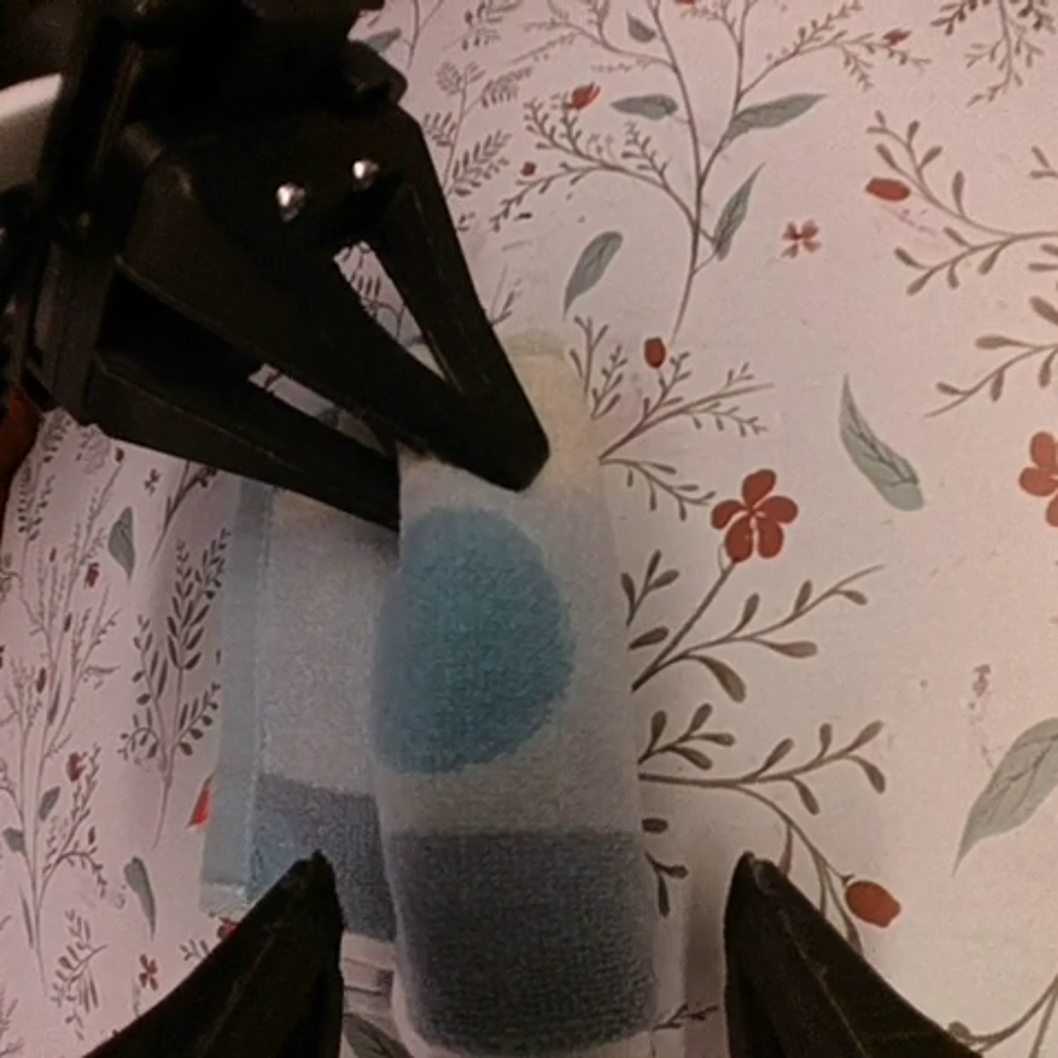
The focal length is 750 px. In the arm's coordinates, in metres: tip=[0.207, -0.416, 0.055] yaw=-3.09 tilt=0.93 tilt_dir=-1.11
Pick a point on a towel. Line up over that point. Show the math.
Towel: pixel (433, 737)
Where the gripper would land: (535, 898)
Gap right in the image ~ -0.014 m
Gap up in the image ~ 0.023 m
Image right, in the arm's axes = (cos(yaw), sin(yaw)) = (cos(-3.09), sin(-3.09)) = (-0.999, -0.052)
Image up, in the arm's axes = (-sin(yaw), cos(yaw)) = (0.052, -0.999)
Move = gap right * image right + gap up * image up = -0.014 * (-0.999, -0.052) + 0.023 * (0.052, -0.999) = (0.015, -0.022) m
Target = tip + move = (0.207, -0.416) + (0.015, -0.022) = (0.222, -0.438) m
Distance to move = sqrt(0.015**2 + (-0.022)**2) = 0.027 m
Lined up before moving (within 0.02 m)? 0.027 >= 0.02, so no
